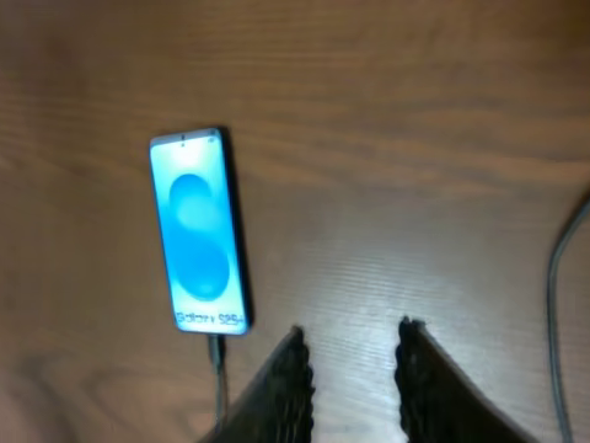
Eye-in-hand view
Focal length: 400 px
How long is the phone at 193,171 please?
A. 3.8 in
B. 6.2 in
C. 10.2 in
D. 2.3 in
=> B
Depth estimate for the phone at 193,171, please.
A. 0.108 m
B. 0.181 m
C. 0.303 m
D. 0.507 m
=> C
